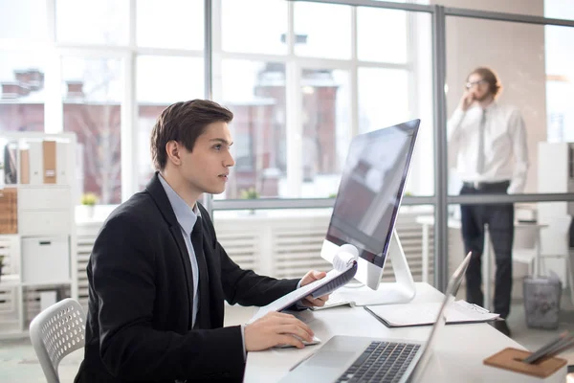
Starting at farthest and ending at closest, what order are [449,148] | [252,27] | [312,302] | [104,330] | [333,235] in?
[252,27], [449,148], [333,235], [312,302], [104,330]

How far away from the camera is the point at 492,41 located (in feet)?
10.1

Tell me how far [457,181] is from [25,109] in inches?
137

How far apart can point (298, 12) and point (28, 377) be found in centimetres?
344

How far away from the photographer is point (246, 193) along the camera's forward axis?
13.7ft

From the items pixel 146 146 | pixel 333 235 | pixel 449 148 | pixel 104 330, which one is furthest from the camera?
pixel 146 146

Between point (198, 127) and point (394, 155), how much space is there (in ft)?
1.71

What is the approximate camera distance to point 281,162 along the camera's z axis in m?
4.60

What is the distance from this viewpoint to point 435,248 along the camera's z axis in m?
2.85

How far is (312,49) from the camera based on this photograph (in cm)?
418

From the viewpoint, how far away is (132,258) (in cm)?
103

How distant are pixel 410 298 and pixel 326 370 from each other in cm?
62

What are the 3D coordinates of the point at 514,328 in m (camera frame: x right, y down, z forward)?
(1.43, 0.87, 3.10)

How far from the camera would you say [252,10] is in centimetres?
278

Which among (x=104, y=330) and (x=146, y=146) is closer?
(x=104, y=330)

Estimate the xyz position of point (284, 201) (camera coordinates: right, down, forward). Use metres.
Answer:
(-0.01, 0.05, 2.62)

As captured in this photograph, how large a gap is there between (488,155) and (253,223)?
1.54 meters

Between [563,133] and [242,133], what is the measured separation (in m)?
2.61

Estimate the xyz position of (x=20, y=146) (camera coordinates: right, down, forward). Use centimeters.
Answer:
(-194, -33, 358)

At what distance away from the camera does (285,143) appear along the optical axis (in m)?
3.93

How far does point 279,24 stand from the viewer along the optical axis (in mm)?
3701

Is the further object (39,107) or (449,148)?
(39,107)
